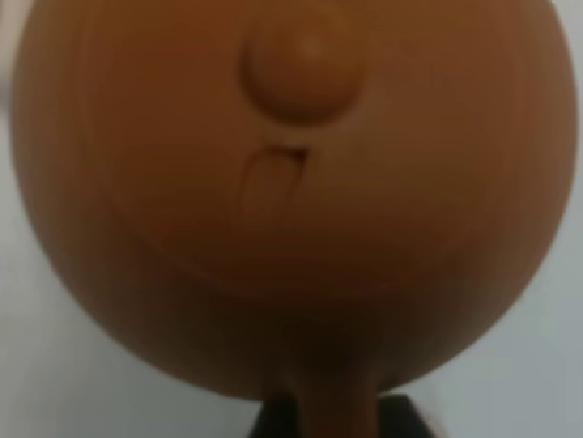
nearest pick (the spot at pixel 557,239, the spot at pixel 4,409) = the spot at pixel 4,409
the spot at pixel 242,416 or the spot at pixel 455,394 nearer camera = the spot at pixel 242,416
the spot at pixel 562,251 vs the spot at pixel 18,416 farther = the spot at pixel 562,251
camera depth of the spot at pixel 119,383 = 20.7 centimeters
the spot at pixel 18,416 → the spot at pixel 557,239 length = 25.6 centimeters
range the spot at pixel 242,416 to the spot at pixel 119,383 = 4.5 centimeters
